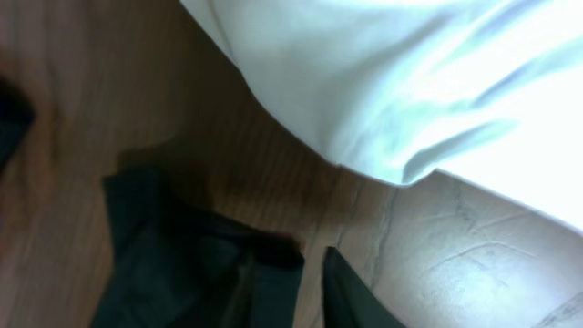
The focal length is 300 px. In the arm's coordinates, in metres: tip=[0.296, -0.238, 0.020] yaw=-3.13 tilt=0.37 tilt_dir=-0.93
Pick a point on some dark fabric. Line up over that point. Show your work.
Dark fabric: at (15, 106)
Spot straight below the gripper: (306, 233)
Offset right in the image ≈ -0.153 m
Offset up in the image ≈ 0.056 m
Image right, in the arm's axes = (cos(yaw), sin(yaw)) = (cos(-3.13), sin(-3.13)) = (-1.000, -0.012)
Image up, in the arm's axes = (-sin(yaw), cos(yaw)) = (0.012, -1.000)
Move = offset right × image right + offset up × image up = -0.153 × (-1.000, -0.012) + 0.056 × (0.012, -1.000) = (0.154, -0.054) m
Target = tip + move = (0.296, -0.238) + (0.154, -0.054) = (0.450, -0.292) m
Distance to move = √(0.154² + (-0.054)²) = 0.163 m
Already lined up (within 0.02 m)? 0.163 ≥ 0.02, so no
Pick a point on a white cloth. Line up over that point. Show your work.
White cloth: at (402, 81)
Spot straight below the gripper: (306, 233)
Offset right in the image ≈ 0.035 m
Offset up in the image ≈ 0.062 m
Image right, in the arm's axes = (cos(yaw), sin(yaw)) = (cos(-3.13), sin(-3.13)) = (-1.000, -0.012)
Image up, in the arm's axes = (-sin(yaw), cos(yaw)) = (0.012, -1.000)
Move = offset right × image right + offset up × image up = 0.035 × (-1.000, -0.012) + 0.062 × (0.012, -1.000) = (-0.034, -0.062) m
Target = tip + move = (0.296, -0.238) + (-0.034, -0.062) = (0.262, -0.300) m
Distance to move = √((-0.034)² + (-0.062)²) = 0.071 m
Already lined up (within 0.02 m)? 0.071 ≥ 0.02, so no
